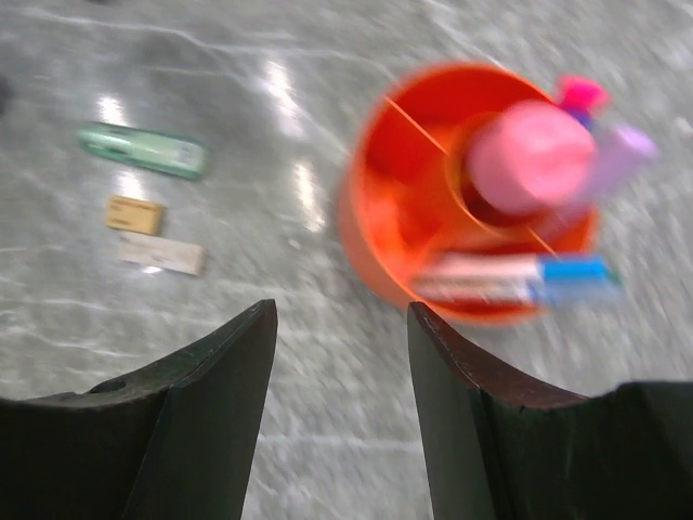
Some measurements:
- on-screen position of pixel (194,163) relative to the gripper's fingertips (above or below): above
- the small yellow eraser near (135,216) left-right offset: 0.143 m left
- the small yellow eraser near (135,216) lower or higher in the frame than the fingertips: higher
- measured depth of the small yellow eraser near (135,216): 0.286 m
